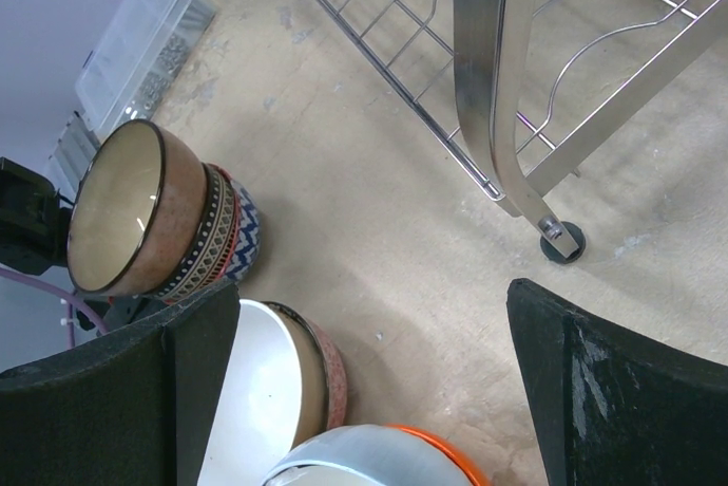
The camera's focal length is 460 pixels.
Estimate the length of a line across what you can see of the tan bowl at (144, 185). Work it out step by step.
Physical span ≈ 11.6 cm
Edges: (114, 295), (161, 128)
Apparent span = √((161 − 114)² + (295 − 128)²) = 173 px
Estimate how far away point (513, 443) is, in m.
0.252
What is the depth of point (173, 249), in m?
0.306
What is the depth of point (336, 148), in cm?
37.5
